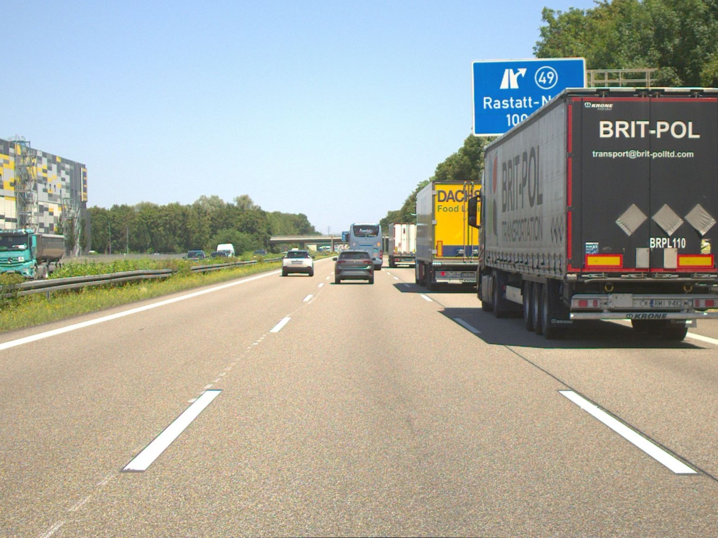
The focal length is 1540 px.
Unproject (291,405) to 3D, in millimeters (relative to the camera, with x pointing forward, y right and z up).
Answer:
(15157, -669, -1337)

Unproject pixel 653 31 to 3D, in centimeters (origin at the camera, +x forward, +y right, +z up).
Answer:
(6645, 1275, 1023)

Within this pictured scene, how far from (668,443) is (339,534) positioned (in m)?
4.74

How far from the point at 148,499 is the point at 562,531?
2617 mm

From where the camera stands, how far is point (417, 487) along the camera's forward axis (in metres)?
9.99

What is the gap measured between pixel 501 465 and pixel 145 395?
610cm

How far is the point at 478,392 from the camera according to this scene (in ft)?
54.1

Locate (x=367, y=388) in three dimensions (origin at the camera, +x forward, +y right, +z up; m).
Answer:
(17.10, 0.09, -1.31)

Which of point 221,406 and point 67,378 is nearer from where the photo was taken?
point 221,406

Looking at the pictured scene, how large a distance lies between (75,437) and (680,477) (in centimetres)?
491

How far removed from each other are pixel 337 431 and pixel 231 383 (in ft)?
15.0

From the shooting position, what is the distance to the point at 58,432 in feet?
42.3

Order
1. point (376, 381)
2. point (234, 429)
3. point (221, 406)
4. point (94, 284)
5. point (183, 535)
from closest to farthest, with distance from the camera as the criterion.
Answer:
point (183, 535)
point (234, 429)
point (221, 406)
point (376, 381)
point (94, 284)

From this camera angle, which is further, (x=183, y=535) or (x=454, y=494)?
(x=454, y=494)

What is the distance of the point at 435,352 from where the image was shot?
910 inches

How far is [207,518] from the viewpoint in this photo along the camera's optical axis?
8897 mm

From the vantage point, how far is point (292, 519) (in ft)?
28.6

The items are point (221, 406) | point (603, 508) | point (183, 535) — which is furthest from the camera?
point (221, 406)

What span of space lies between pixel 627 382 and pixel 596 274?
14.8 ft

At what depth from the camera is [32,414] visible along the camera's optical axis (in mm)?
14280

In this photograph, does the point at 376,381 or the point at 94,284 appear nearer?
the point at 376,381

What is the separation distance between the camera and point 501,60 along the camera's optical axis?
188ft

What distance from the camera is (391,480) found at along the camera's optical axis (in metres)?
10.2
